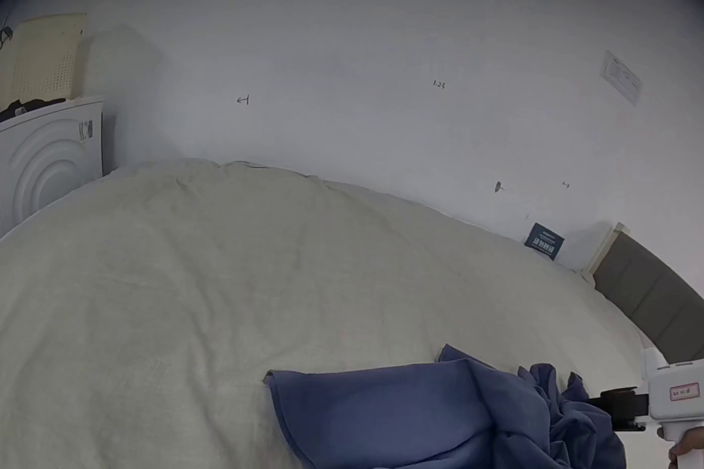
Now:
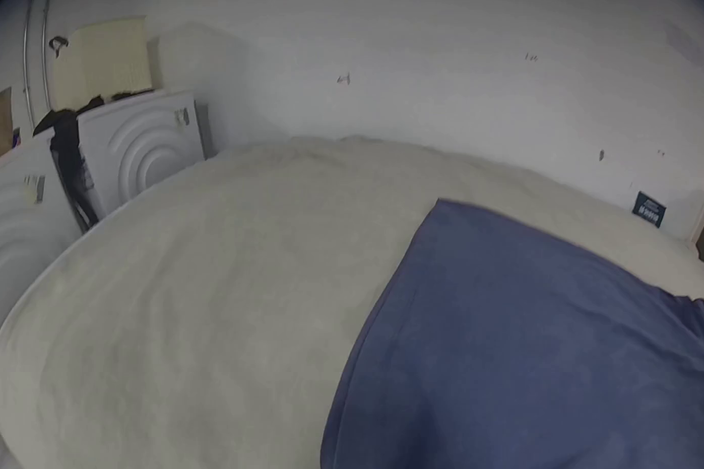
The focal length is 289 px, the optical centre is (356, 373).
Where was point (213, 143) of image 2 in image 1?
[113, 159]
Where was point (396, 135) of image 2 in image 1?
[285, 161]
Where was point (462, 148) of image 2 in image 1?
[349, 177]
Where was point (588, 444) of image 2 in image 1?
out of view
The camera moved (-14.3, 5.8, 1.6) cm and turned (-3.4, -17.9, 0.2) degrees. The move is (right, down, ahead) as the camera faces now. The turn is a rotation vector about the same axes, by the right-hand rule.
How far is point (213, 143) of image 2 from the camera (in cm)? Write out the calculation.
In image 1: (113, 159)
Lens distortion: too large to triangulate
Depth by eye ~ 94.3 cm
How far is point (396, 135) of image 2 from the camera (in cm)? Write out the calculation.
In image 1: (285, 161)
Lens distortion: too large to triangulate
Depth by eye ~ 81.9 cm
